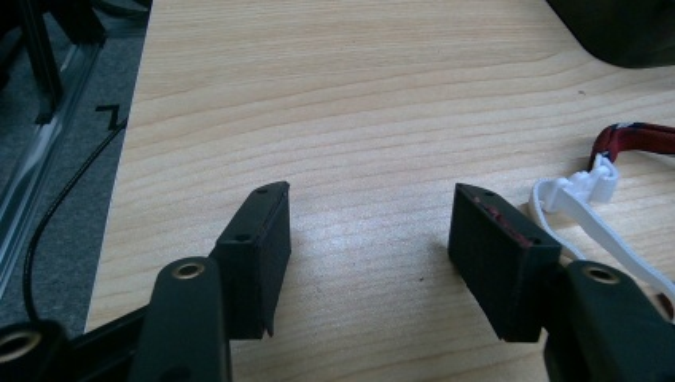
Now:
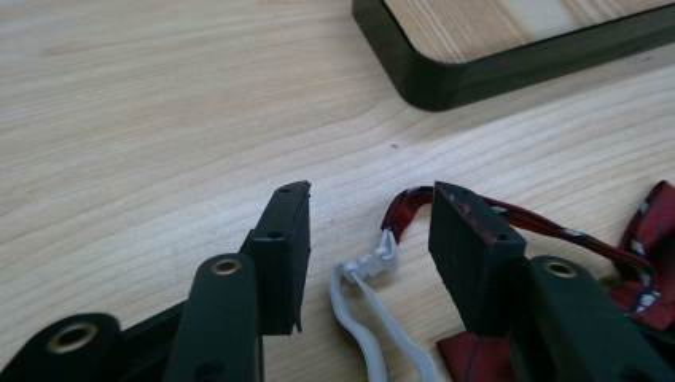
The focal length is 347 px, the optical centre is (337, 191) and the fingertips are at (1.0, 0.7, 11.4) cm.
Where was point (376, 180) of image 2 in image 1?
[565, 120]
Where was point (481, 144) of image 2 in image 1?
out of view
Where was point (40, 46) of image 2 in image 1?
out of view
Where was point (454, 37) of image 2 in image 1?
out of view
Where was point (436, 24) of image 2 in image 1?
out of view
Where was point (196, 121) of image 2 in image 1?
[368, 42]
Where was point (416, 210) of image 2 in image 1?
[619, 152]
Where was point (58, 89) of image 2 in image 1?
[237, 0]
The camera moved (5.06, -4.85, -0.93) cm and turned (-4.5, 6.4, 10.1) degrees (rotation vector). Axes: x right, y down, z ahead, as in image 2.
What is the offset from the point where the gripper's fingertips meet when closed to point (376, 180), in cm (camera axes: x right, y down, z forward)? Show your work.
In image 1: (565, 120)
Lens distortion: small
With the camera's turn undone = (565, 120) rotated by (4.5, -6.4, -10.1) degrees = (500, 62)
Shift in x = 500 - 376 = 124 px
Pixels from centre = 500 - 337 = 163 px
Depth = (focal length * move right - pixels from centre * move ahead) / shift = (347 * 5.06 - 163 * (-0.93)) / 124 = (1755.82 - (-151.59)) / 124 = 1907.41 / 124 = 15.4 cm
Right of the camera = (x - centre x) * depth / focal length = (376 - 337) * 15.4 / 347 = 1.7 cm
Down from the camera = (y - centre y) * depth / focal length = (180 - 191) * 15.4 / 347 = -0.5 cm
From the fingertips = (right, down, depth) - fingertips = (1.7, -0.5, 15.4) - (1.0, 0.7, 11.4) = (0.7, -1.2, 4.0) cm
Between the fingers? no
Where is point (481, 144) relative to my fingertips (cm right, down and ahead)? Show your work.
In image 1: out of view, so can't triangulate
Estimated depth ≈ 16.1 cm
Right of the camera = (x - centre x) * depth / focal length = (481 - 337) * 16.1 / 347 = 6.7 cm
Down from the camera = (y - centre y) * depth / focal length = (144 - 191) * 16.1 / 347 = -2.2 cm
From the fingertips = (right, down, depth) - fingertips = (6.7, -2.2, 16.1) - (1.0, 0.7, 11.4) = (5.7, -2.9, 4.7) cm
Between the fingers? no
